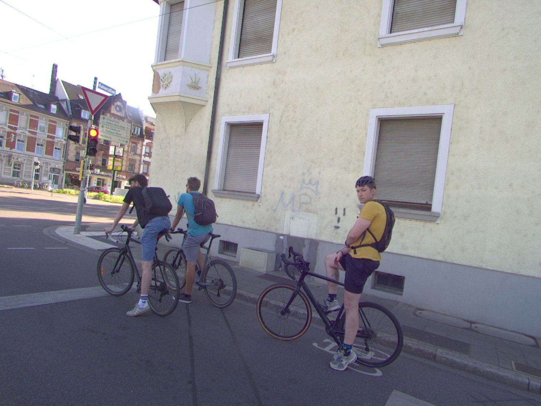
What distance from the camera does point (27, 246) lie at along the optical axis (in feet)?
25.7

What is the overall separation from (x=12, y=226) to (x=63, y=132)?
52.9 m

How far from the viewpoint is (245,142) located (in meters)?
8.75

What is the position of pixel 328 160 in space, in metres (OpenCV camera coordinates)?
(1.27, -0.90, 7.27)

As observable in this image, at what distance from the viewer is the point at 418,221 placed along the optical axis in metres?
6.16

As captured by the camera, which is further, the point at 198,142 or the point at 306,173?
the point at 198,142

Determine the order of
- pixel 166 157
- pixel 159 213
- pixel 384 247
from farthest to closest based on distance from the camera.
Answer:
1. pixel 166 157
2. pixel 159 213
3. pixel 384 247

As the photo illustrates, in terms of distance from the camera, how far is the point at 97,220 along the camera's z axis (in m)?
15.9

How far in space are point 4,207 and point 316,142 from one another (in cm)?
1556

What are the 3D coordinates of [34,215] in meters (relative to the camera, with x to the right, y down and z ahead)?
(-9.75, 0.51, 14.12)

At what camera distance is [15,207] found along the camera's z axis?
1639 cm

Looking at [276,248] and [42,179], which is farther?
[42,179]

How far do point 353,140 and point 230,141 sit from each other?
351 centimetres

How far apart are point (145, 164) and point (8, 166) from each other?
22.9 meters

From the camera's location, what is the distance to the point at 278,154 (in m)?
7.97

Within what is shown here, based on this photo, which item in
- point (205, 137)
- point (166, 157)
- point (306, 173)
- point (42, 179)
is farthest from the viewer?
point (42, 179)

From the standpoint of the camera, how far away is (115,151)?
1324 inches

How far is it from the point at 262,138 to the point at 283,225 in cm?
214

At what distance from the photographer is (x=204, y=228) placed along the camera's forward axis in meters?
5.10

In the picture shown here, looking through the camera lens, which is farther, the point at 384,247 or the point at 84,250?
the point at 84,250

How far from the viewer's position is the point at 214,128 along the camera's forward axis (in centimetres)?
912

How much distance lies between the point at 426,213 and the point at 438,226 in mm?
311

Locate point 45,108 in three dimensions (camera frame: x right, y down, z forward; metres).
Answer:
(-35.22, -14.18, 53.63)
